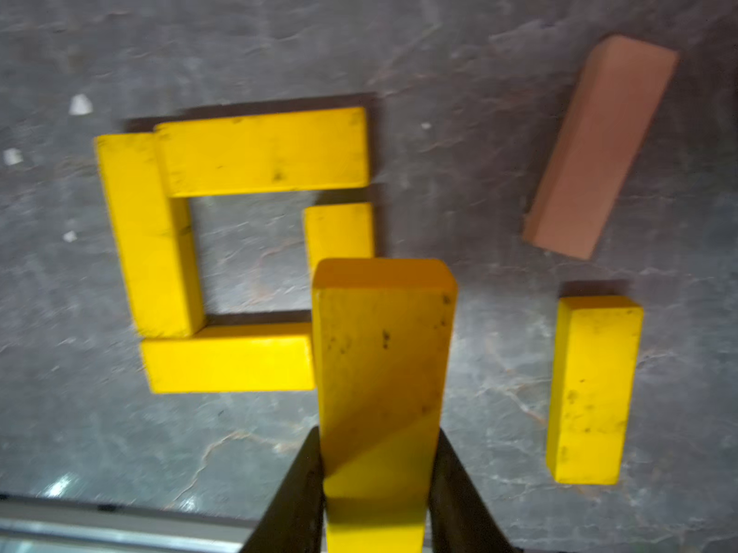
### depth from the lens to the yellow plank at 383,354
6.9 cm, roughly.

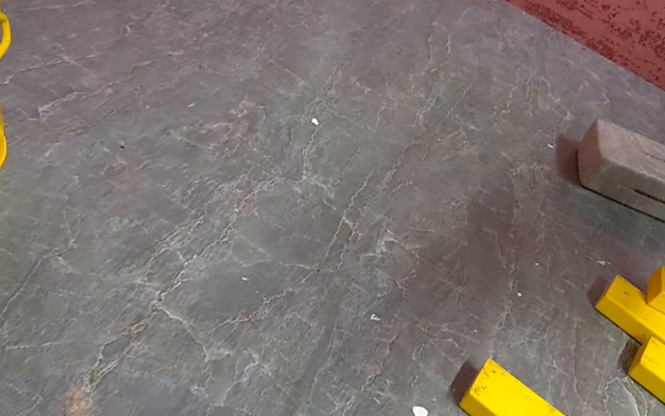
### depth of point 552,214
45.9 cm, roughly.

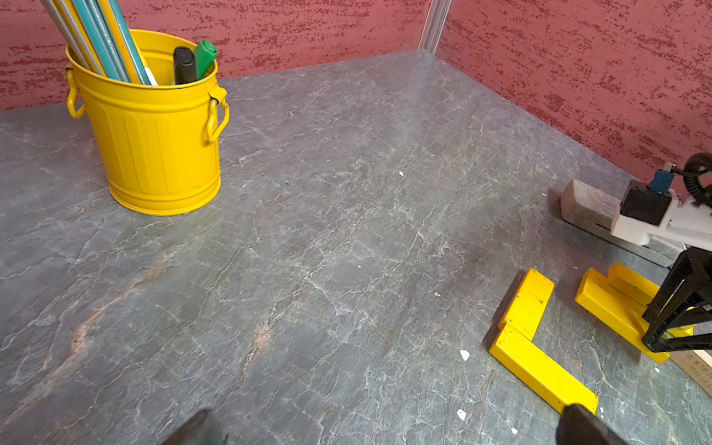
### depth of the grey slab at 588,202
45.7 cm, roughly.

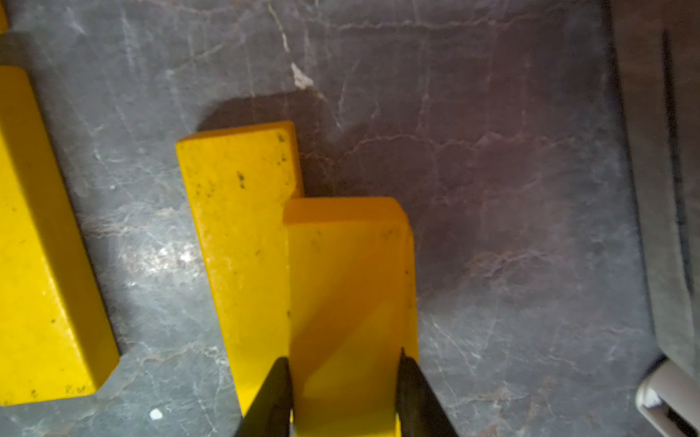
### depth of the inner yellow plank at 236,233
9.1 cm, roughly.

